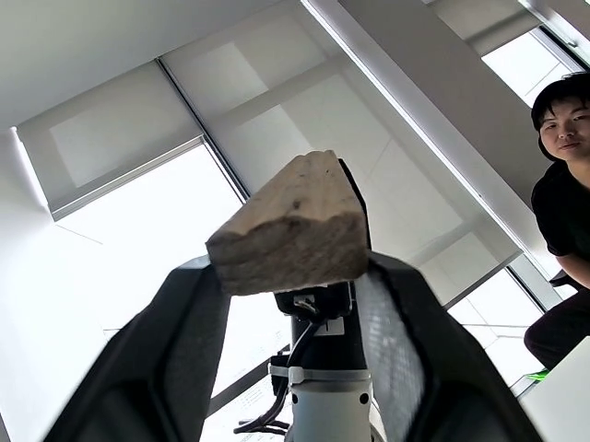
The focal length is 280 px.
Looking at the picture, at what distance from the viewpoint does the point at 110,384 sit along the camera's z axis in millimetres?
51

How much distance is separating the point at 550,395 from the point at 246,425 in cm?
53.7

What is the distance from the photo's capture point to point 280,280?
0.269ft

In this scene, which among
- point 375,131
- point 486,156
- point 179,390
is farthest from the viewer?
point 375,131

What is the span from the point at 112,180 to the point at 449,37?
81.13 inches

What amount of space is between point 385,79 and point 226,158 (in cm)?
104.2

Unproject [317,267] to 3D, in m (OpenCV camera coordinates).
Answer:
(0.007, 0.009, 0.081)

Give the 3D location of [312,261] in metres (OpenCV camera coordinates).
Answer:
(0.005, 0.007, 0.080)

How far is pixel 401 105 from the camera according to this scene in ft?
5.380

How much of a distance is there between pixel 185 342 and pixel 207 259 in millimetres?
29

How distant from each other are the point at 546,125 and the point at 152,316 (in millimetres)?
1189

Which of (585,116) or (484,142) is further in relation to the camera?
(484,142)

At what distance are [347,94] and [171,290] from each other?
200.5 centimetres

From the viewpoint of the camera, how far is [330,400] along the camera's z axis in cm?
17.1

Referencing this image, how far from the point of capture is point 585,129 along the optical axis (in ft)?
2.626

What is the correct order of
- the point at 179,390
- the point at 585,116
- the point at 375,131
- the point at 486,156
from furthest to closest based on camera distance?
the point at 375,131, the point at 486,156, the point at 585,116, the point at 179,390

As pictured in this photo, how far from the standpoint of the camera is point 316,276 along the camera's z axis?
0.270ft

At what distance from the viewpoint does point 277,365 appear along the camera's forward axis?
0.190m

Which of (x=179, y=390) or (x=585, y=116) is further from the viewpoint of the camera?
(x=585, y=116)

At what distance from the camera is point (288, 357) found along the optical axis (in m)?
0.186

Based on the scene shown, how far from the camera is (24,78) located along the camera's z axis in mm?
1267

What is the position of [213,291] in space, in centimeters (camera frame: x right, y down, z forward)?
(-2.3, 1.5, 7.9)

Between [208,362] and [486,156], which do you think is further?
[486,156]
